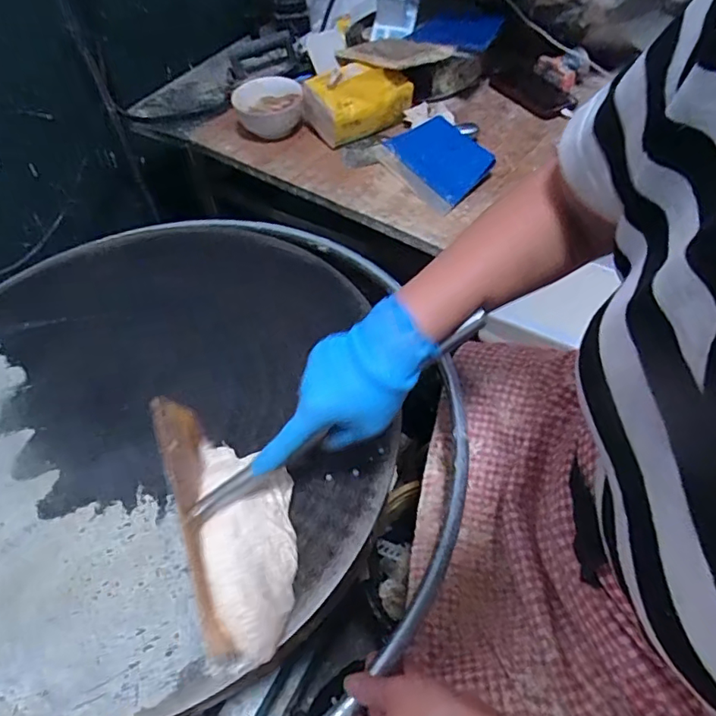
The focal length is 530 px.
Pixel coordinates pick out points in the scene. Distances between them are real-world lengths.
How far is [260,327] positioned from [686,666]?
51.4 cm

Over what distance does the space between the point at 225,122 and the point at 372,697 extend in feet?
2.952

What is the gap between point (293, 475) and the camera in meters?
0.501

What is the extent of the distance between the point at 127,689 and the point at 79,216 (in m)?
0.955

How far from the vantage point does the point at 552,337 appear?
0.746 meters

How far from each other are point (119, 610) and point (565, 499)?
38.9cm

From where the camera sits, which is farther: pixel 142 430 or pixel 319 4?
pixel 319 4

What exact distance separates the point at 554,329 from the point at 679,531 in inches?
20.01

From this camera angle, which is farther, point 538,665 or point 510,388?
point 510,388

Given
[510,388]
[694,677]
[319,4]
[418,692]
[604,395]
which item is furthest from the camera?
[319,4]

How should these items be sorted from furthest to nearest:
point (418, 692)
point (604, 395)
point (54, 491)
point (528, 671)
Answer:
1. point (54, 491)
2. point (528, 671)
3. point (418, 692)
4. point (604, 395)

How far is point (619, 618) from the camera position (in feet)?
1.290

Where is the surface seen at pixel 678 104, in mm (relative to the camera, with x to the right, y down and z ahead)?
(155, -123, 255)

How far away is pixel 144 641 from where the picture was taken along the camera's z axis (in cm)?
42.8

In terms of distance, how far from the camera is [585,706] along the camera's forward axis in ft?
1.365

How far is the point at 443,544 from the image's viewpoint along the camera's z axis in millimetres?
502

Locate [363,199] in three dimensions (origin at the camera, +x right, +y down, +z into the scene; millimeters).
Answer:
(8, -237, 783)

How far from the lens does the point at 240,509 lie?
1.501 ft

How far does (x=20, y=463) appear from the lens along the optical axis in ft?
1.756

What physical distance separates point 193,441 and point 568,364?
16.60 inches

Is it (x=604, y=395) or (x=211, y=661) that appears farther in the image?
(x=211, y=661)

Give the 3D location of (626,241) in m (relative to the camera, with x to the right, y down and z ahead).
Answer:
(0.175, -0.076, 0.343)

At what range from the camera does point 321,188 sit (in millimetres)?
800
